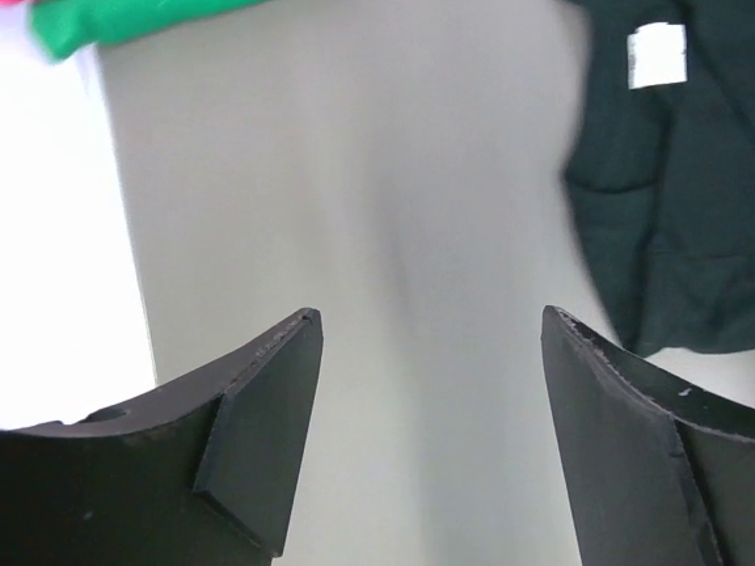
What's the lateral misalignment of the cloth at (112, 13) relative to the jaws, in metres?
0.208 m left
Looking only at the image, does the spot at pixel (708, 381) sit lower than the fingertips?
yes
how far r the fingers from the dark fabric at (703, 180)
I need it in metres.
~0.215 m
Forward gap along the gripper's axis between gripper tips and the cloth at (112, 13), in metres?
~0.249 m
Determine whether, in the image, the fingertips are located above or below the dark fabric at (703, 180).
below
